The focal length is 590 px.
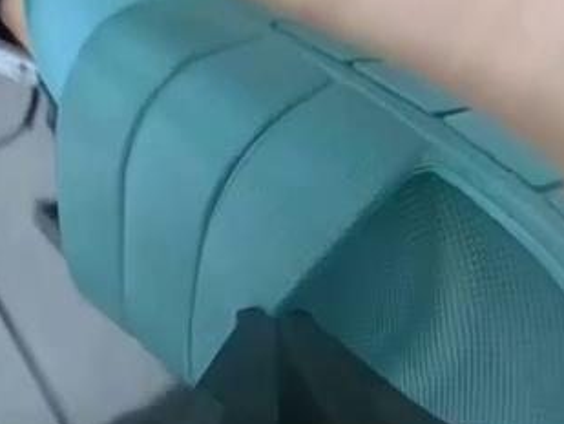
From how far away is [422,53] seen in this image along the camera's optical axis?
170 mm

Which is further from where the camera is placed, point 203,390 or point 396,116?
point 396,116

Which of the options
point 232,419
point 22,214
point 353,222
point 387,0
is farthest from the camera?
point 22,214

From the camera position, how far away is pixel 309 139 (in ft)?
0.410

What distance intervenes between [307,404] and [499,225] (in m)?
0.059

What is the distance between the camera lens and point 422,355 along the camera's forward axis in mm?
126

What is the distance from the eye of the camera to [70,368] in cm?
217.1

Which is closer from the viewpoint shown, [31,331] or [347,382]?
[347,382]

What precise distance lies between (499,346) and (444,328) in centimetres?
1.1

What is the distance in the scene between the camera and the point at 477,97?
0.163 meters

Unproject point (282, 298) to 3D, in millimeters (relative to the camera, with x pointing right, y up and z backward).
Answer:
(0, -17, -119)

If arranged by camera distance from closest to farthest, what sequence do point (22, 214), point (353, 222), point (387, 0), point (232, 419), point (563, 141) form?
point (232, 419), point (353, 222), point (563, 141), point (387, 0), point (22, 214)

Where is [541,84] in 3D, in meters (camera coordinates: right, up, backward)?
(0.063, 0.031, -0.153)

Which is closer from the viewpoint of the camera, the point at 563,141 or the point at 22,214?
the point at 563,141

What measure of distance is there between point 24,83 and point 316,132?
0.546 meters

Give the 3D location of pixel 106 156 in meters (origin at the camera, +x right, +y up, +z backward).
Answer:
(-0.047, 0.015, -0.154)

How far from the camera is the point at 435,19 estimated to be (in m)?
0.167

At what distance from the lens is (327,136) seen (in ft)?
0.408

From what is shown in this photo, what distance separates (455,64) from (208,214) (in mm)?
81

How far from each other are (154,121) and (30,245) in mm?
2383

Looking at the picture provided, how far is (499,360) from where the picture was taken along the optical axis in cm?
12.0

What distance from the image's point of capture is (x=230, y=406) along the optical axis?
67 mm
